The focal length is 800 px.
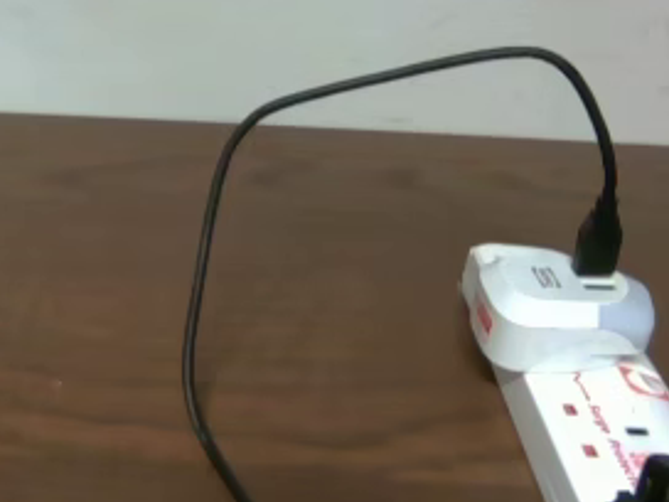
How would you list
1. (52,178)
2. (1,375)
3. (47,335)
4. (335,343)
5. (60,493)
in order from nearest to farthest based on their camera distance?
1. (60,493)
2. (1,375)
3. (47,335)
4. (335,343)
5. (52,178)

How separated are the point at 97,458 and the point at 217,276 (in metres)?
0.14

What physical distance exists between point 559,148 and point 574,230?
0.399 feet

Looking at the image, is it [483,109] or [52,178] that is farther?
[483,109]

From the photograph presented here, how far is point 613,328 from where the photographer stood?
1.144 feet

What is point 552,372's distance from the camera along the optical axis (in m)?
0.35

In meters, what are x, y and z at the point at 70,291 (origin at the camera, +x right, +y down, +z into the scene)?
(-0.136, 0.021, 0.395)

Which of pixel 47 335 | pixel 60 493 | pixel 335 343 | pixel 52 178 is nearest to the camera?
pixel 60 493

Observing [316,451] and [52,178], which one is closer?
[316,451]

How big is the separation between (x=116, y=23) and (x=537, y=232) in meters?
0.33

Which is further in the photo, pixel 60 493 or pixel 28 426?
pixel 28 426

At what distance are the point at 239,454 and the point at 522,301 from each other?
131 mm

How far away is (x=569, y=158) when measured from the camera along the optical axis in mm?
594

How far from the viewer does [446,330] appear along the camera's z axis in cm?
41.0

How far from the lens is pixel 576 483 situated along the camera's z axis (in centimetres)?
30.1

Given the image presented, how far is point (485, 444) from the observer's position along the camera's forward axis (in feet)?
1.13

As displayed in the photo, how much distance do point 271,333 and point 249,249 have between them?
74mm

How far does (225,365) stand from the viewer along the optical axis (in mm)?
365

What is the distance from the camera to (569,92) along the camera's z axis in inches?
24.88

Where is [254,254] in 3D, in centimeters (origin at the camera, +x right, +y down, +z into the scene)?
(-4.6, 0.2, 44.7)

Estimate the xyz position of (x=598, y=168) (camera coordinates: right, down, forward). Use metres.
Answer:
(0.179, -0.057, 0.583)

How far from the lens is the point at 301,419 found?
0.34m
